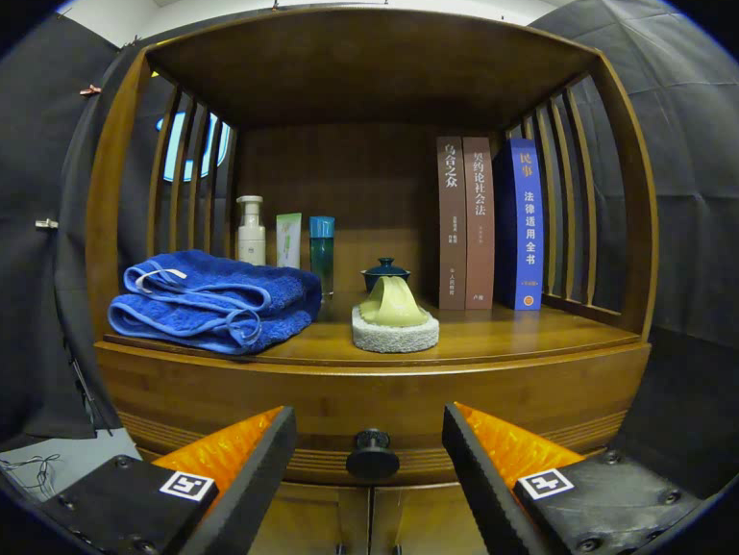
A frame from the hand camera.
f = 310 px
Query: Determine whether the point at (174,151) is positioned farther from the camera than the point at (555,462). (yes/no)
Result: yes
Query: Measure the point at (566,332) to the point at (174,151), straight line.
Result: 54.8 centimeters
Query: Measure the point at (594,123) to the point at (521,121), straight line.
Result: 54.3 centimeters
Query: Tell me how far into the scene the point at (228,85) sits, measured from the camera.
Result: 34.4 centimeters
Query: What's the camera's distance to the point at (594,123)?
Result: 67.7 centimeters
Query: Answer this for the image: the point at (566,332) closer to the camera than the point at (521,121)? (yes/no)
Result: yes
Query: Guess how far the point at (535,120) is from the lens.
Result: 40.2 centimeters
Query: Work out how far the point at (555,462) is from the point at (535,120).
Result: 53.5 centimeters
